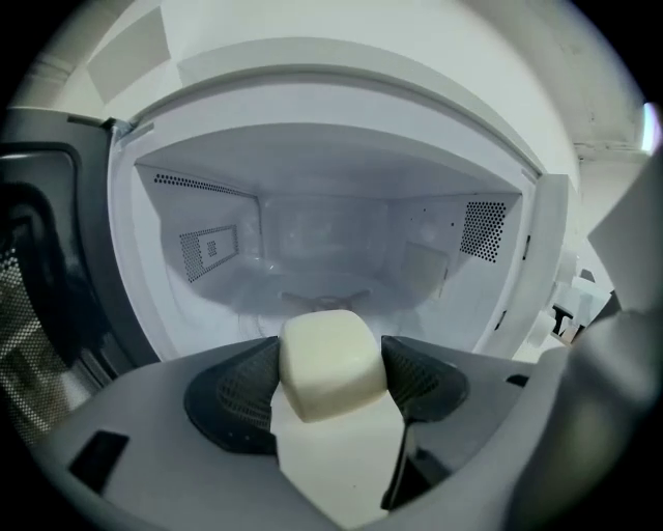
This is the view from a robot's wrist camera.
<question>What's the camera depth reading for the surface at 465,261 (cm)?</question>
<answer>The distance from the camera to the surface at 465,261 is 15.0 centimeters.</answer>
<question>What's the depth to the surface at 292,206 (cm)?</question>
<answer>Seen from the camera, the surface at 292,206 lies at a depth of 32.5 centimeters.</answer>
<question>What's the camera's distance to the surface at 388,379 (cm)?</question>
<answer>From the lens, the surface at 388,379 is about 7.4 centimeters away.</answer>
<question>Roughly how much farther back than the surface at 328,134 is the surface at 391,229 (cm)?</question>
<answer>The surface at 391,229 is farther from the camera than the surface at 328,134 by 27.6 centimeters.</answer>
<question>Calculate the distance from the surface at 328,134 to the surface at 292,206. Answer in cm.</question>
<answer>The surface at 292,206 lies at a distance from the surface at 328,134 of about 27.8 centimeters.</answer>
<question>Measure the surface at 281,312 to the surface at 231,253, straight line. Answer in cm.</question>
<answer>The distance separating the surface at 281,312 and the surface at 231,253 is roughly 14.3 centimeters.</answer>
